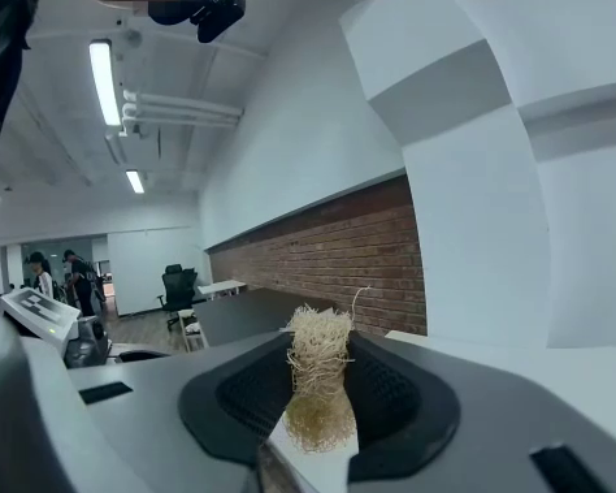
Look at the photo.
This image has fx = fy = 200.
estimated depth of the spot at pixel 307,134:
108 centimeters
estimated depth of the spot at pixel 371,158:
78 centimeters
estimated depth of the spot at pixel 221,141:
250 centimeters
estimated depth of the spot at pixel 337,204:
115 centimeters
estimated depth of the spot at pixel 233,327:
106 centimeters
